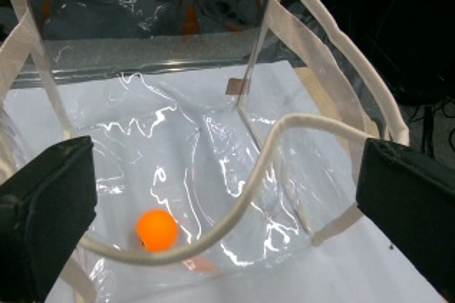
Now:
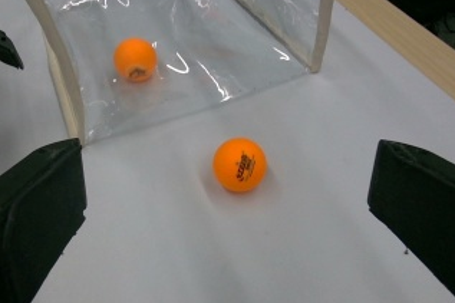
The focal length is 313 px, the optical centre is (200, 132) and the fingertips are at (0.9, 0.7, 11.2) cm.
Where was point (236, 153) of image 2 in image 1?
out of view
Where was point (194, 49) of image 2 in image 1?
[206, 203]
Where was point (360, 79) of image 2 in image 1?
[358, 260]
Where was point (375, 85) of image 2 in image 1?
[371, 269]
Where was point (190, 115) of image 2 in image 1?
[193, 288]
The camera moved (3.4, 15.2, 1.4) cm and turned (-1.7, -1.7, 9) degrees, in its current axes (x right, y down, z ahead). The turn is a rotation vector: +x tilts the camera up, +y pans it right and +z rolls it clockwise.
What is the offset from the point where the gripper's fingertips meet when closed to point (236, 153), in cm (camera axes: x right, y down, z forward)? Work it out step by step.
Same point in image 1: out of view, so can't triangulate
Depth by eye ≈ 21.9 cm
Right of the camera = (x - centre x) * depth / focal length = (236 - 200) * 21.9 / 313 = 2.5 cm
Down from the camera = (y - centre y) * depth / focal length = (153 - 132) * 21.9 / 313 = 1.5 cm
Offset = (right, down, depth) - fingertips = (2.5, 1.5, 21.9) - (0.9, 0.7, 11.2) = (1.6, 0.8, 10.7) cm
Is that point where the fingertips would close? no
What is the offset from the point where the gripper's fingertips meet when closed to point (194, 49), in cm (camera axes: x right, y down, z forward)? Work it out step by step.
Same point in image 1: (206, 203)
Lens distortion: small
Without the rotation = (206, 203) rotated by (1.7, 1.7, -9) degrees = (225, 191)
Disparity in y = 191 - 49 = 142 px
Pixels from centre = 191 - 132 = 59 px
Depth = (focal length * move down - pixels from centre * move ahead) / disparity = (313 * 15.2 - 59 * 1.4) / 142 = (4757.6 - 82.6) / 142 = 4675 / 142 = 32.9 cm
Right of the camera = (x - centre x) * depth / focal length = (194 - 200) * 32.9 / 313 = -0.6 cm
Down from the camera = (y - centre y) * depth / focal length = (49 - 132) * 32.9 / 313 = -8.7 cm
Offset = (right, down, depth) - fingertips = (-0.6, -8.7, 32.9) - (0.9, 0.7, 11.2) = (-1.5, -9.4, 21.7) cm
Is that point where the fingertips would close? no
